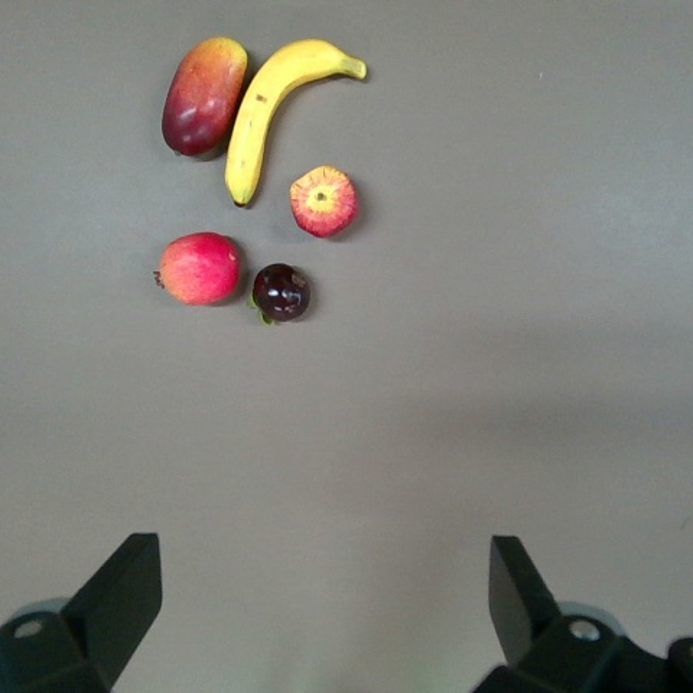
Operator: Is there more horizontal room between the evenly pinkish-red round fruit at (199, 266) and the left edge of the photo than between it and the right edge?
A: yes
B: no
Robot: B
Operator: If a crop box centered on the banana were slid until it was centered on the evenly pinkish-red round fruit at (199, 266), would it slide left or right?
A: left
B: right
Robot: A
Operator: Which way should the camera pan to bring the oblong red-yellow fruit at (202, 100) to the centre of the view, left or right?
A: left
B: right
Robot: A
